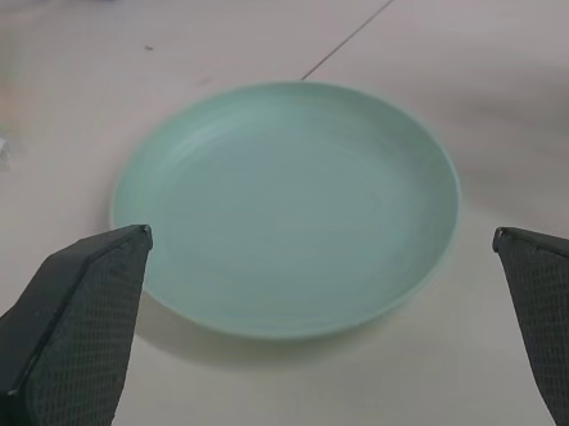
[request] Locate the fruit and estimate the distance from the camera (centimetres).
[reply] I'd need a view that shows the fruit, and this one doesn't.
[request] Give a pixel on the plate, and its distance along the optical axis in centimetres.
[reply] x=289, y=204, 29.9 cm
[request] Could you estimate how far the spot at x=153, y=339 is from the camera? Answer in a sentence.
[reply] The spot at x=153, y=339 sits about 24.4 cm away.
